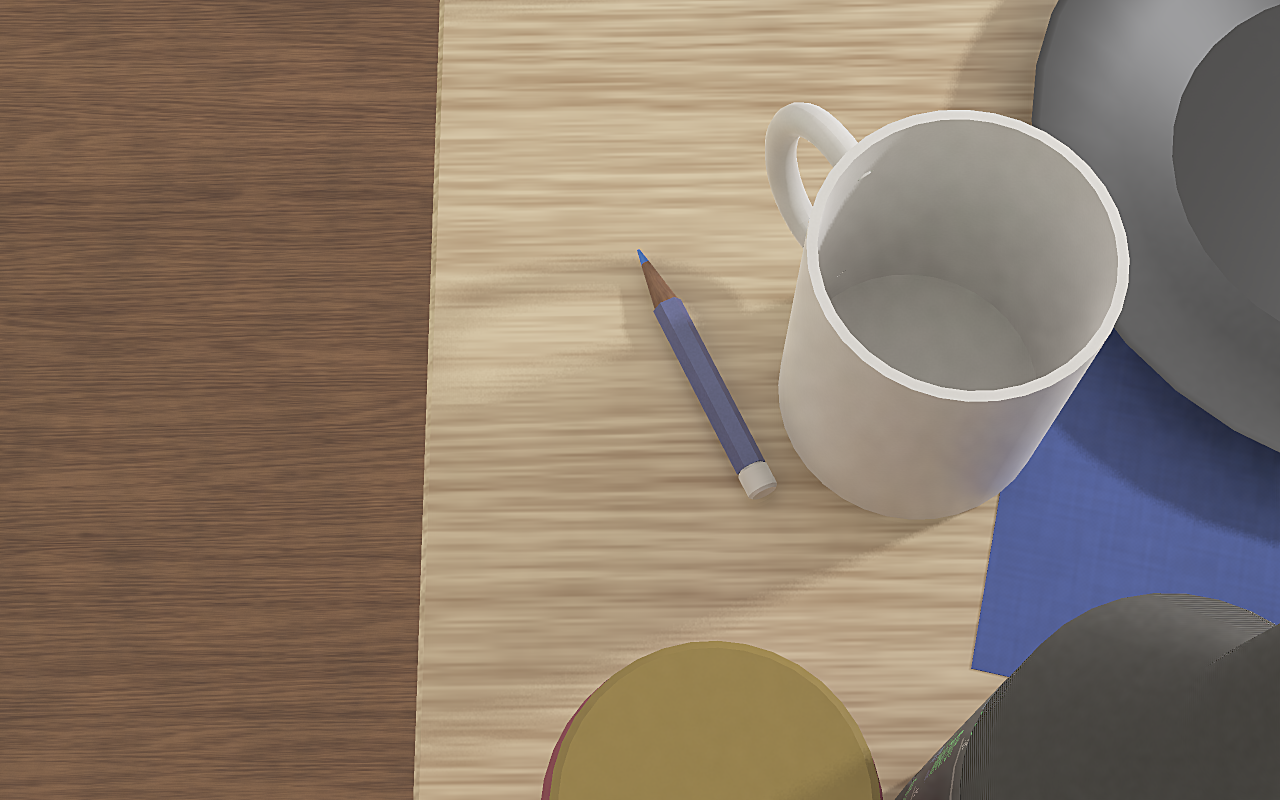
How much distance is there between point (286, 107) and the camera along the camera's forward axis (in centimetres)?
168.0

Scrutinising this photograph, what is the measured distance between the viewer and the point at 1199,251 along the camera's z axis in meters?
0.579

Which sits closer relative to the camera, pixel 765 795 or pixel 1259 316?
pixel 765 795

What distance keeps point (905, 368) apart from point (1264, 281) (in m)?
0.124

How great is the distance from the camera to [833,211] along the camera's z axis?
497mm

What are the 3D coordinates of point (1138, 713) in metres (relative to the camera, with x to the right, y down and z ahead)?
(0.087, 0.054, 0.304)

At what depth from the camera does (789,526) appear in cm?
55.2

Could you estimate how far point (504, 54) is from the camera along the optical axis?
61.2 cm

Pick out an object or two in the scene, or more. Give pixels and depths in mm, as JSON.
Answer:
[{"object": "pencil", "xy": [709, 386], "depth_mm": 558}]

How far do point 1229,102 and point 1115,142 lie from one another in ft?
0.156

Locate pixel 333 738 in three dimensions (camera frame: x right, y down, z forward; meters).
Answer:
(-0.257, 0.284, 1.468)

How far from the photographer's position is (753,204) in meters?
0.592

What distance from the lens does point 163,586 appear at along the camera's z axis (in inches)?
59.63

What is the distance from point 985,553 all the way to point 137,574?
111.7 centimetres

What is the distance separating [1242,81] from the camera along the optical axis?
60.2cm

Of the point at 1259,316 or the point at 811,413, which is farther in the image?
the point at 1259,316

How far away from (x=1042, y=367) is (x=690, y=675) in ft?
0.718

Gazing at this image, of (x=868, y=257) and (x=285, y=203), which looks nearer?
(x=868, y=257)
